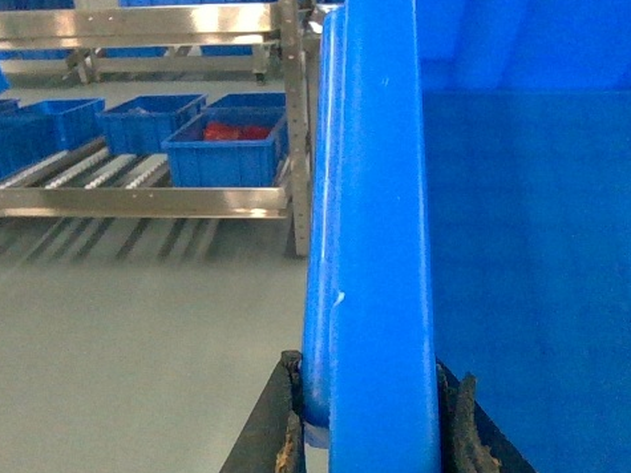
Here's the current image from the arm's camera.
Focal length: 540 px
How far away from the viewer does the spot at pixel (x=591, y=300) sit?
Options: 0.244 meters | 0.432 meters
=> 0.244 meters
Between the spot at pixel (x=335, y=427) and the spot at pixel (x=133, y=161), what's the distance?
Options: 4.301 meters | 2.154 meters | 8.588 meters
=> 2.154 meters
Does the spot at pixel (x=335, y=427) or the spot at pixel (x=493, y=278) sit farther from the camera?
Options: the spot at pixel (x=493, y=278) | the spot at pixel (x=335, y=427)
=> the spot at pixel (x=493, y=278)
Which one is farther, camera-wise: the spot at pixel (x=413, y=13) or the spot at pixel (x=415, y=169)?
Options: the spot at pixel (x=413, y=13) | the spot at pixel (x=415, y=169)
=> the spot at pixel (x=413, y=13)
Depth difference? the spot at pixel (x=133, y=161) vs. the spot at pixel (x=606, y=348).
Options: 1.849 meters | 1.165 meters
=> 1.849 meters
Compute the norm of the vector from the spot at pixel (x=591, y=300) to the spot at pixel (x=413, y=13).
Options: 0.184 meters | 0.346 meters
=> 0.184 meters
